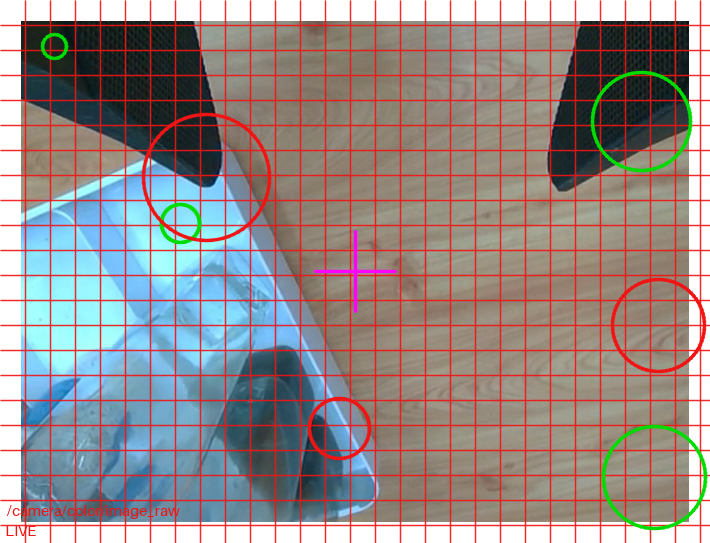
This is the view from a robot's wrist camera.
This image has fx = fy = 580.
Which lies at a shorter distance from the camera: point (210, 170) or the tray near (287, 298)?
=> point (210, 170)
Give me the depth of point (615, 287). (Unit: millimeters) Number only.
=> 383
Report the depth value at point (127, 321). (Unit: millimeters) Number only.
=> 398
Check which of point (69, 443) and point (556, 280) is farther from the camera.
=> point (556, 280)
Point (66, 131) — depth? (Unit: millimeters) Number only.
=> 361
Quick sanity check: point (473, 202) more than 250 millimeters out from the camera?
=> Yep.
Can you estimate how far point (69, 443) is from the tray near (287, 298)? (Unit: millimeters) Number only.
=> 170
